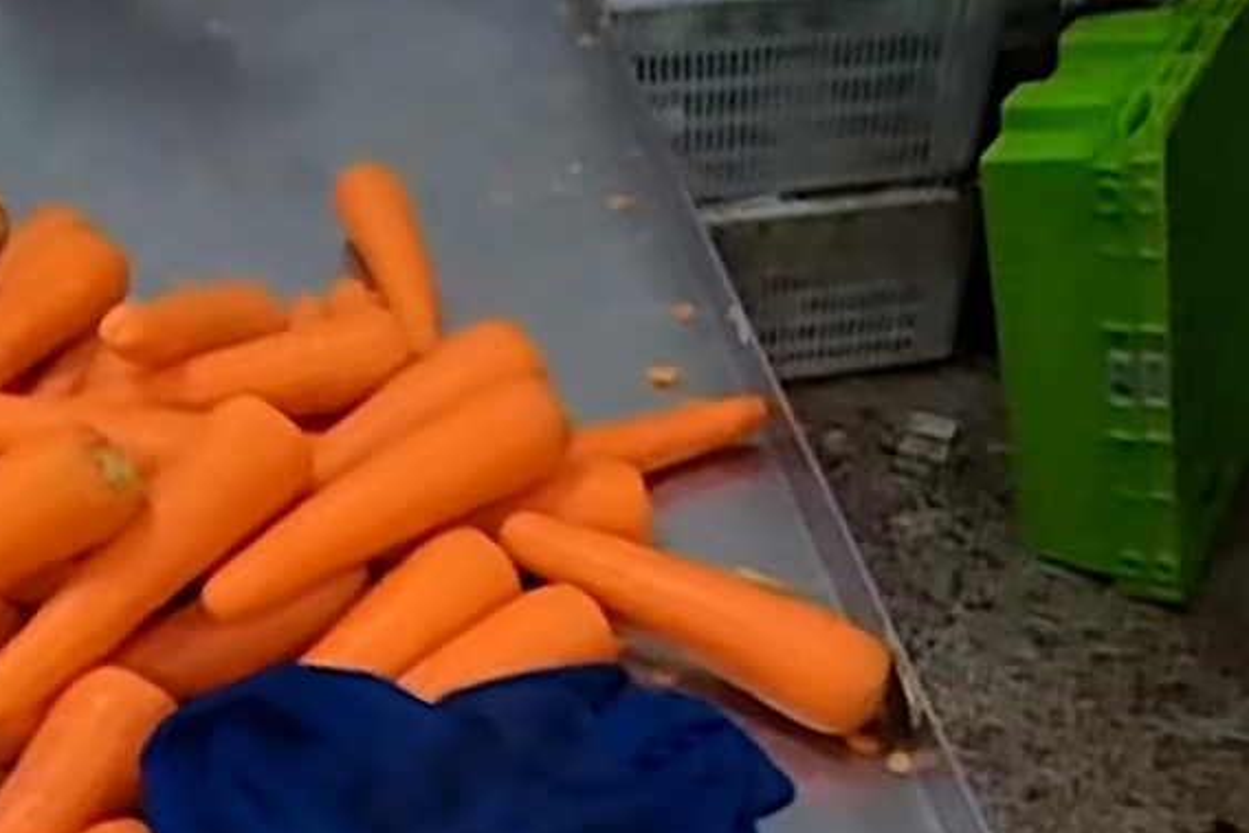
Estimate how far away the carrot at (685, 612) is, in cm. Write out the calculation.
Opposite edges: (509, 516), (886, 704)
Actual size ≈ 20.4 cm
Size in pixels = sqrt((886 - 509)^2 + (704 - 516)^2) = 421 px
Focal length ≈ 1760 px
Distance = focal length * actual size / size in pixels = 1760 * 20.4 / 421 = 85.3 cm
